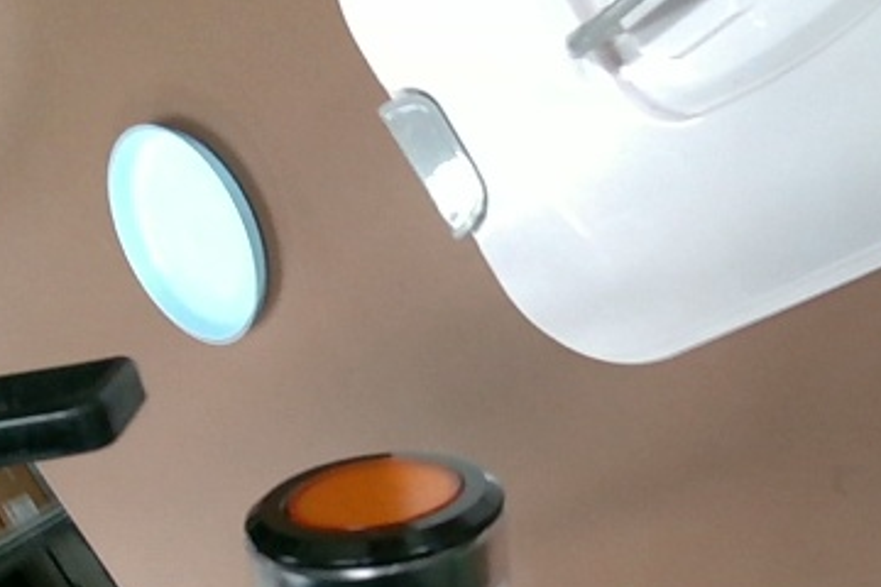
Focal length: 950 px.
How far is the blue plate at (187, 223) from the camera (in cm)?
75.2
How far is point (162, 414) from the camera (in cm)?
98.6
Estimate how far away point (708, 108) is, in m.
0.33
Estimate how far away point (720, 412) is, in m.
0.56
